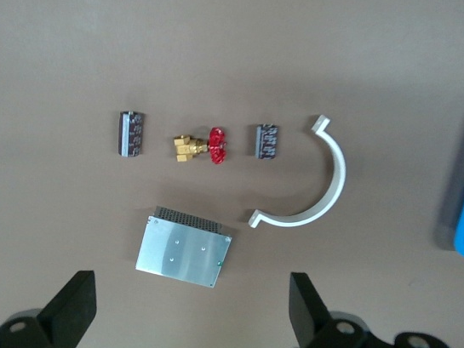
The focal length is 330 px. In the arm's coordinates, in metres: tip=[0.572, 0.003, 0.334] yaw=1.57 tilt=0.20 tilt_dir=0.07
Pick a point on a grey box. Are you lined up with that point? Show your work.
Grey box: pixel (185, 247)
Spot straight below the gripper: (202, 145)
Gap right in the picture ≈ -0.031 m
Gap up in the picture ≈ -0.158 m
Picture right, in the arm's axes = (cos(yaw), sin(yaw)) = (cos(1.57), sin(1.57)) = (0.001, 1.000)
Picture up, in the arm's axes = (-sin(yaw), cos(yaw)) = (-1.000, 0.001)
Move = gap right × picture right + gap up × picture up = -0.031 × (0.001, 1.000) + (-0.158) × (-1.000, 0.001) = (0.158, -0.031) m
New position = tip + move = (0.572, 0.003) + (0.158, -0.031) = (0.730, -0.028) m
Distance to move = √(0.158² + (-0.031)²) = 0.161 m
Lined up (within 0.02 m)? 0.161 ≥ 0.02, so no
